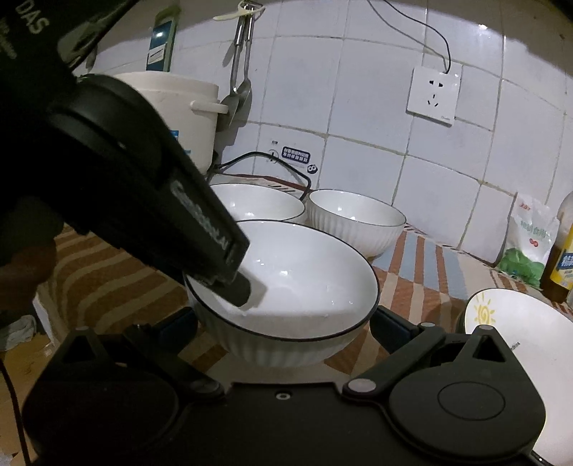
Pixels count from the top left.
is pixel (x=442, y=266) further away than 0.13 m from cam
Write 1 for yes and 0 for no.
1

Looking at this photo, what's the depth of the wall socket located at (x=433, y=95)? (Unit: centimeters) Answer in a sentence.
Seen from the camera, the wall socket located at (x=433, y=95) lies at a depth of 34.5 cm.

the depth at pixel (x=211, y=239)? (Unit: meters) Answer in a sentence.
Relative to the camera, pixel (x=211, y=239) sits at a depth of 0.082 m.

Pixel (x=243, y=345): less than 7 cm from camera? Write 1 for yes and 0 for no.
0

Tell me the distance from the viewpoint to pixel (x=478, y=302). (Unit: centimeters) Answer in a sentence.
From the viewpoint of this photo, pixel (x=478, y=302) is 17.3 cm away.

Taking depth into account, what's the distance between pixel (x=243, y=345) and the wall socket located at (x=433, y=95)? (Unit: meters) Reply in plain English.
Straight-line distance, pixel (x=243, y=345) to the wall socket located at (x=433, y=95): 0.473 m.

